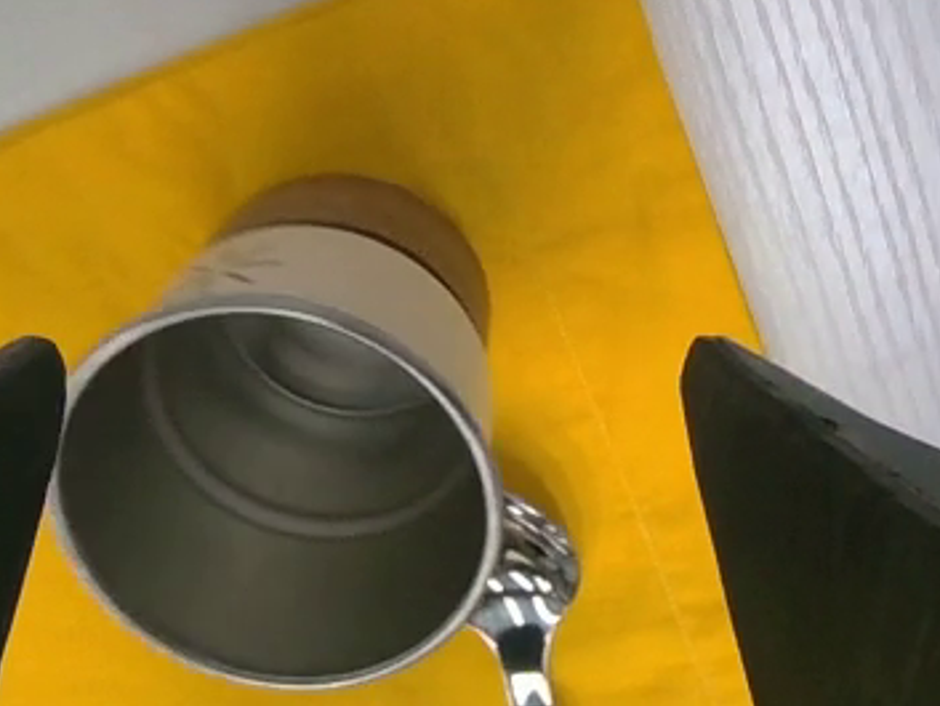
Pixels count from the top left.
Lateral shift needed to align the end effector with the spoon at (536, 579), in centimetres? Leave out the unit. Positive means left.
-3.9
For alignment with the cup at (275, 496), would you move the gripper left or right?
left
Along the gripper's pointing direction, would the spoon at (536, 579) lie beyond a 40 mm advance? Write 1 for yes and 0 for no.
0
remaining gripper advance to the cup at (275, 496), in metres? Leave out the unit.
0.018
